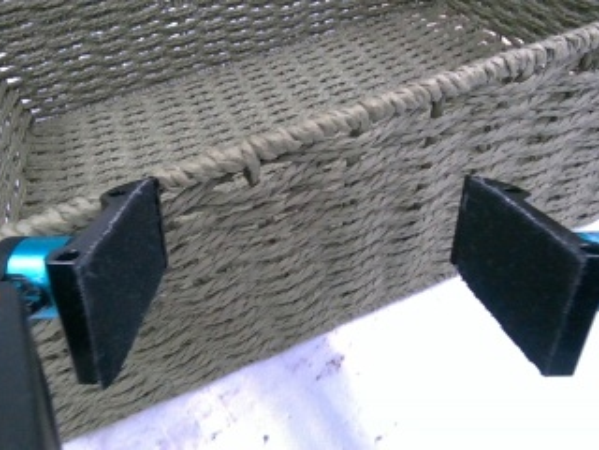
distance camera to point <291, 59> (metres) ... 0.343
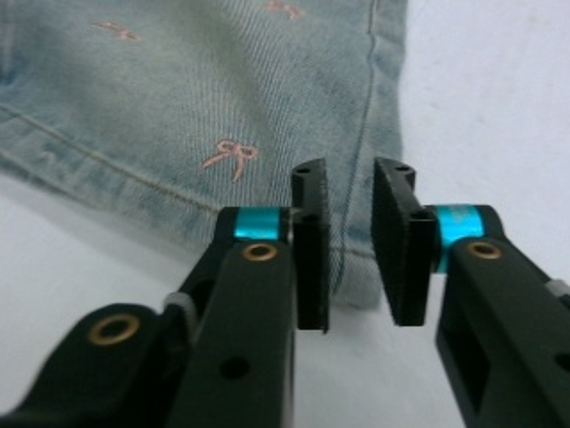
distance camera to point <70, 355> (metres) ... 0.055
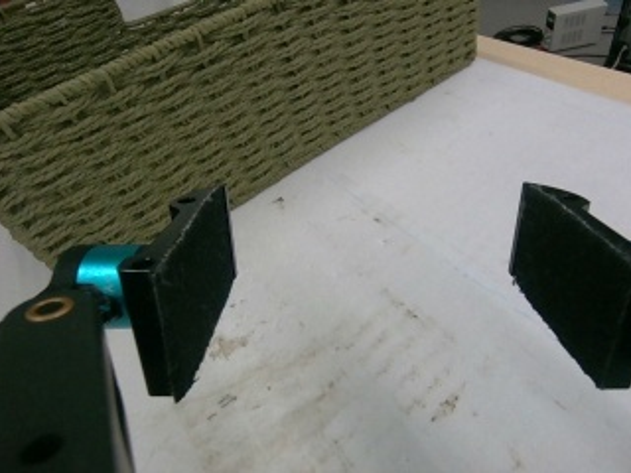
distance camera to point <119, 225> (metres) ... 0.271
